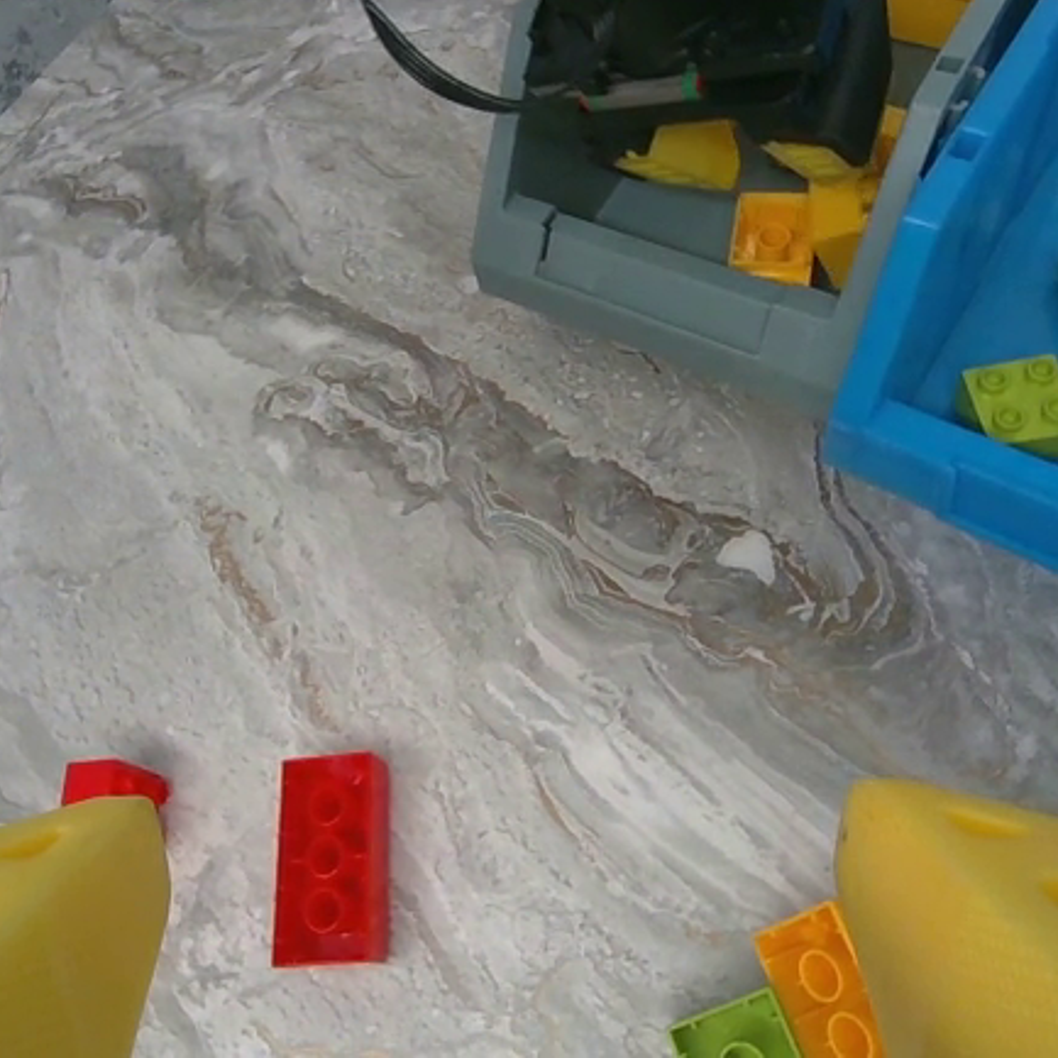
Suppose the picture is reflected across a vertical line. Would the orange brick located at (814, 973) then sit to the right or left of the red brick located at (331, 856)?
left
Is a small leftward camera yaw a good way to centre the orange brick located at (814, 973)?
no
